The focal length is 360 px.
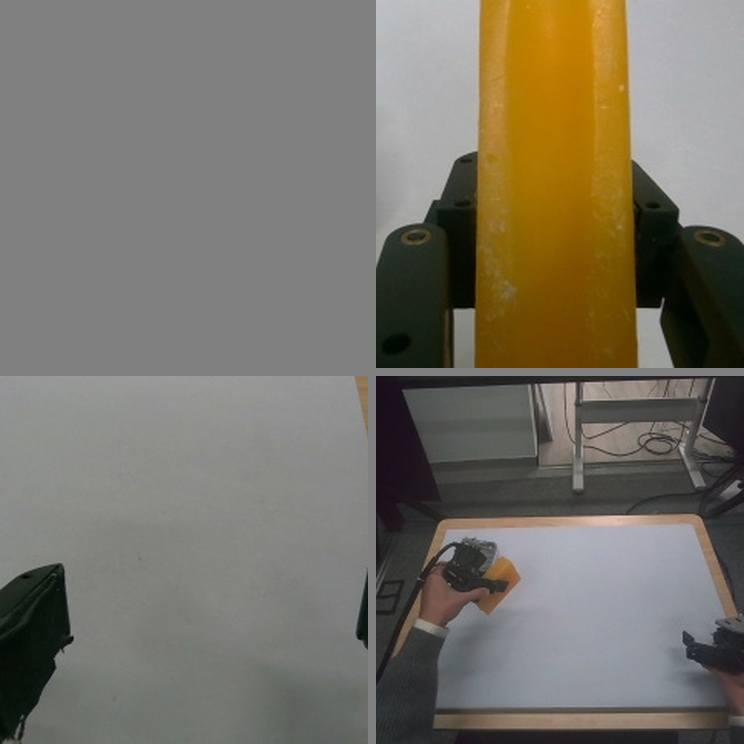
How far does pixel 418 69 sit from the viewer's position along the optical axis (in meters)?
0.234

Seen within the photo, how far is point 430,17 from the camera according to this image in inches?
9.74

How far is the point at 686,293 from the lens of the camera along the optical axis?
0.075 m

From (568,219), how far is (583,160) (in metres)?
0.012

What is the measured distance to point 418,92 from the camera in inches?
9.04

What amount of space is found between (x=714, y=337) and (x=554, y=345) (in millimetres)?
28

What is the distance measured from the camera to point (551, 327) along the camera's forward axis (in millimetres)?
70

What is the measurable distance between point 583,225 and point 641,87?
0.217m

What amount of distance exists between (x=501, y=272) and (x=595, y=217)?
22mm

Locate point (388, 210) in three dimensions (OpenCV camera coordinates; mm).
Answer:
(-102, 16, 204)

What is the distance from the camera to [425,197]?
0.693ft

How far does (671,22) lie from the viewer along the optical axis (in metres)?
0.290

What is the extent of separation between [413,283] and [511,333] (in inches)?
0.86

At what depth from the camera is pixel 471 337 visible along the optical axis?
19.5cm

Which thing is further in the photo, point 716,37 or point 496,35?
point 716,37

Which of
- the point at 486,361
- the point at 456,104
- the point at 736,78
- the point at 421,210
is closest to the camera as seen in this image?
the point at 486,361

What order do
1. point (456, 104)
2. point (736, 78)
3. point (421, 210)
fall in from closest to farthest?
point (421, 210) → point (456, 104) → point (736, 78)

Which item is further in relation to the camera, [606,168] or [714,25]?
[714,25]

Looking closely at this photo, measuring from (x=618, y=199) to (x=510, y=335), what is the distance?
1.36 inches

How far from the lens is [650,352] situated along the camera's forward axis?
213 millimetres

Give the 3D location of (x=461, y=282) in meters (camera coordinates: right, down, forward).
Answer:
(-0.023, 0.023, 0.083)

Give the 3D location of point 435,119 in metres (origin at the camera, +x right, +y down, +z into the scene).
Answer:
(-0.081, -0.042, 0.227)
